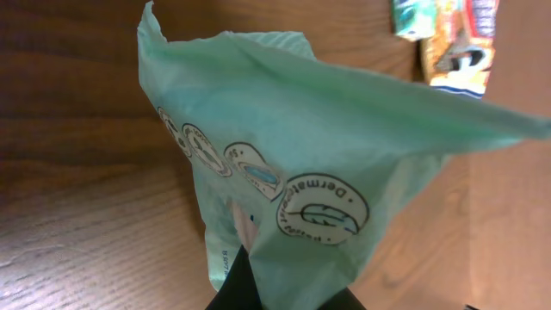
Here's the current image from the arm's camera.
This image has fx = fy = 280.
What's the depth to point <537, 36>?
around 18.7 inches
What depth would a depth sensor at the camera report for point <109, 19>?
around 4.7 inches
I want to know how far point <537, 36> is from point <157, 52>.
around 25.2 inches
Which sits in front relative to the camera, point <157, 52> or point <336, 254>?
point <336, 254>
